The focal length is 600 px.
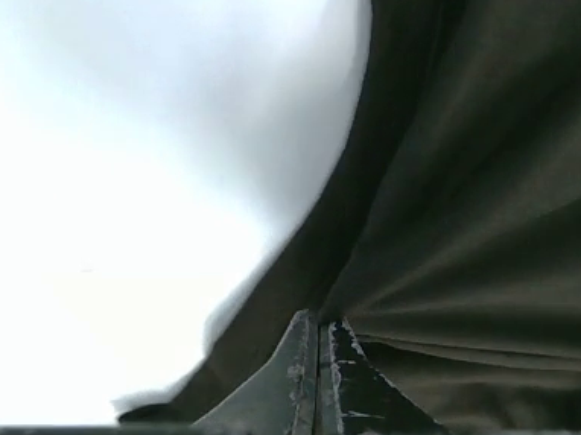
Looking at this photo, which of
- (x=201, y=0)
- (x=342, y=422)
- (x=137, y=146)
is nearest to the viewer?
(x=342, y=422)

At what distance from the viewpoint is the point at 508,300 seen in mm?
184

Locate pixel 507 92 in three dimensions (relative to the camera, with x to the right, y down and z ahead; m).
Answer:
(0.055, -0.032, 0.150)

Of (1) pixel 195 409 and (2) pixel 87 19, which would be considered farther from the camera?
(1) pixel 195 409

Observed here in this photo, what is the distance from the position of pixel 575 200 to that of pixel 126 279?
0.455ft

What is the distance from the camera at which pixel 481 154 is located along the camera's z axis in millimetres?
159

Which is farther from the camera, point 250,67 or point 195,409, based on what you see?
point 195,409

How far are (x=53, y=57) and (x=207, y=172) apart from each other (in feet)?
0.16

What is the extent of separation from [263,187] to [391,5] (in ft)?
0.20

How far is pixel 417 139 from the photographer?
0.15 meters

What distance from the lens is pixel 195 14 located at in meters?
0.14

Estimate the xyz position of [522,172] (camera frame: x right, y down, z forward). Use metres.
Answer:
(0.062, -0.012, 0.156)

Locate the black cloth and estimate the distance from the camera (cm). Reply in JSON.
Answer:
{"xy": [565, 189], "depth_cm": 16.4}

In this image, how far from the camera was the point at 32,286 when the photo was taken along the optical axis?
192 millimetres

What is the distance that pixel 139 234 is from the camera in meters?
0.18

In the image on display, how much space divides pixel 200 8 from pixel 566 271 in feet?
0.42

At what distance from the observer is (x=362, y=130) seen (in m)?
0.16

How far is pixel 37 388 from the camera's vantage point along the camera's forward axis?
22.3 centimetres
